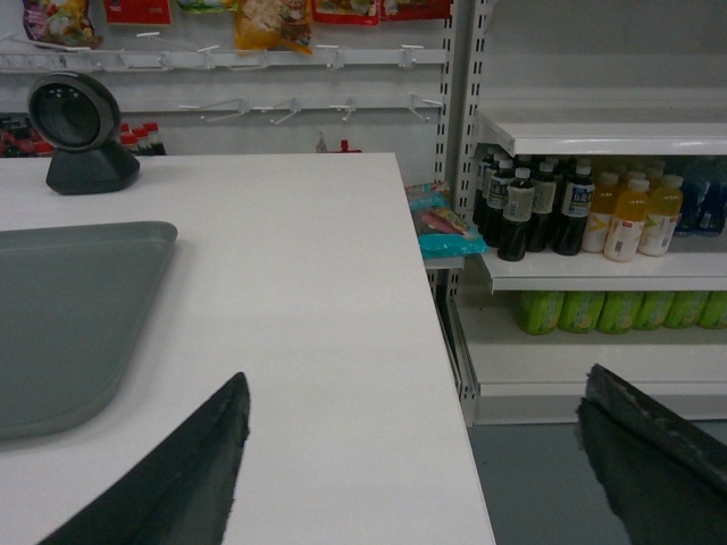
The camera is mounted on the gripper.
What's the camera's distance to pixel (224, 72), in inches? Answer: Approx. 42.9 inches.
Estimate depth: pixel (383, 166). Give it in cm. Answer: Approx. 66.6 centimetres.
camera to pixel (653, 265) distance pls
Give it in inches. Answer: Approx. 41.1 inches.
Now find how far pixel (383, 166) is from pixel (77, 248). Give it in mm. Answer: Approx. 404 millimetres.
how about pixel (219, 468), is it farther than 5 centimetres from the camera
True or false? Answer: True.
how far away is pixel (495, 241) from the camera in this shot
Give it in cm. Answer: Approx. 110.4 centimetres.
